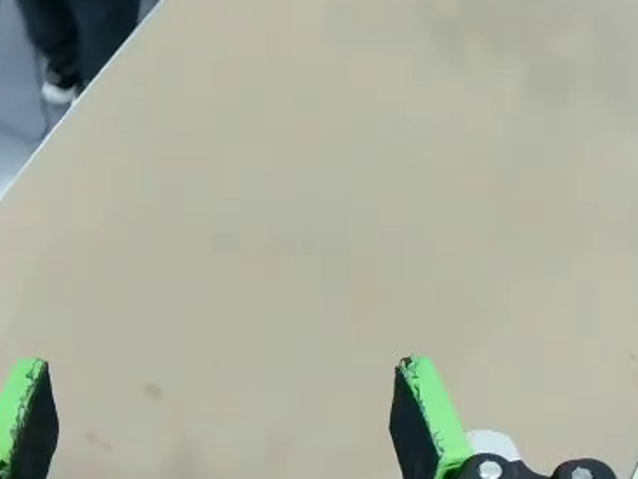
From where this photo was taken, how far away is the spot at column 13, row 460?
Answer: From the lens, the spot at column 13, row 460 is about 9.9 cm away.
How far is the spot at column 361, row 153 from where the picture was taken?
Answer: Along the camera's viewing axis, the spot at column 361, row 153 is 52.3 cm out.
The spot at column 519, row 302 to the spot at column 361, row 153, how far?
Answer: The spot at column 361, row 153 lies at a distance from the spot at column 519, row 302 of about 18.4 cm.
